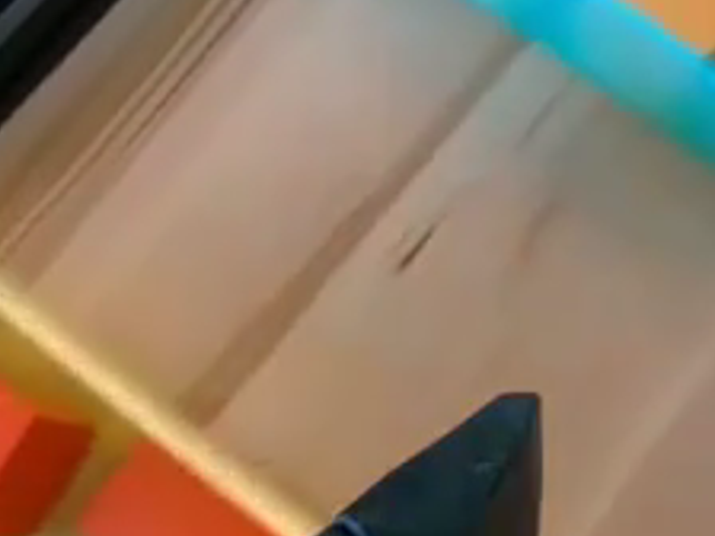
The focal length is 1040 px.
I'm wondering how far the surface at (454, 247) is from the surface at (240, 173).
A) 0.7 inches
B) 2.3 inches
C) 1.2 inches
D) 4.4 inches

B) 2.3 inches

So how far is the surface at (81, 521) from the surface at (170, 100)?
A) 7.4 inches
B) 4.2 inches

B) 4.2 inches

Check whether the distance from the camera to the surface at (454, 247) exceeds 20 inches.
A) No
B) Yes

A) No

What distance separates the surface at (170, 100) from the camera?
A) 5.6 inches
B) 47.1 inches
C) 23.2 inches
D) 11.4 inches

D) 11.4 inches

How far is the surface at (193, 518) from me, looking through this camera?
A) 5.5 inches
B) 3.2 inches
C) 16.5 inches
D) 9.5 inches

D) 9.5 inches

Which is farther out, the surface at (240, 173) or the surface at (620, 467)?
A) the surface at (620, 467)
B) the surface at (240, 173)

B) the surface at (240, 173)

